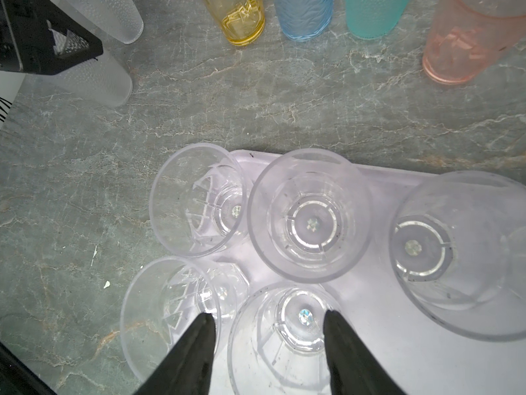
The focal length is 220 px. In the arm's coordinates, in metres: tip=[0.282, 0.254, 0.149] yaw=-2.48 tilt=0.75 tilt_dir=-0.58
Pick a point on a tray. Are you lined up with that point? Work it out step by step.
Tray: at (433, 361)
Where the gripper would land if it went straight down: (305, 280)
Gap right in the image ≈ 0.104 m
Gap up in the image ≈ -0.057 m
Image right, in the arm's axes = (cos(yaw), sin(yaw)) = (cos(-2.48), sin(-2.48)) = (-0.789, -0.614)
Image up, in the arm's axes = (-sin(yaw), cos(yaw)) = (0.614, -0.789)
Move = gap right * image right + gap up * image up = 0.104 * (-0.789, -0.614) + (-0.057) * (0.614, -0.789) = (-0.117, -0.019) m
Goal = tip + move = (0.282, 0.254) + (-0.117, -0.019) = (0.165, 0.235) m
Length of the move = sqrt((-0.117)^2 + (-0.019)^2) = 0.119 m
Lined up (within 0.02 m)? 0.119 >= 0.02, so no
